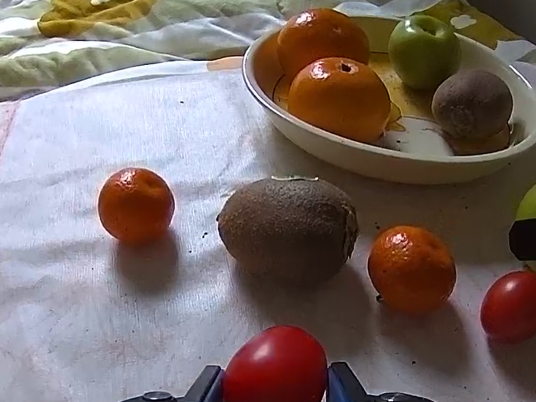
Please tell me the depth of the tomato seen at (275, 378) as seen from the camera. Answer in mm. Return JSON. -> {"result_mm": 134}
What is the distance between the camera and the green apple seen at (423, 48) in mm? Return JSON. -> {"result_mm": 315}
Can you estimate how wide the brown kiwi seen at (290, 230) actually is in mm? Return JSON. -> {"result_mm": 61}
